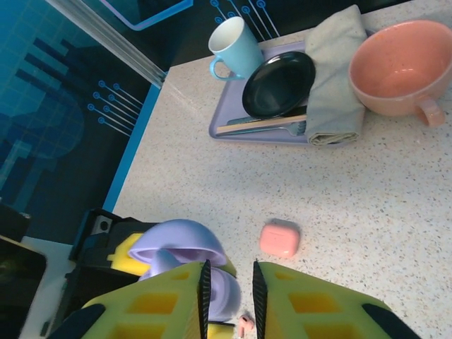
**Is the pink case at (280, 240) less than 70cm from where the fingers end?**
Yes.

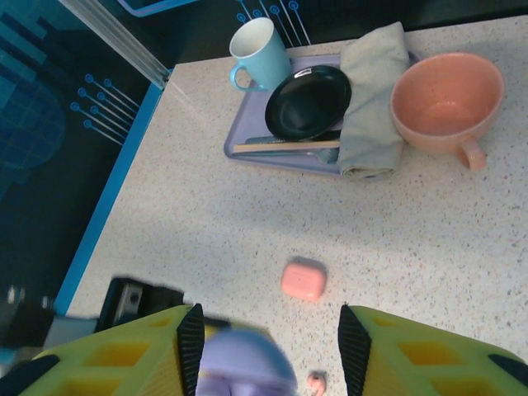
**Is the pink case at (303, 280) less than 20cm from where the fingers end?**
No.

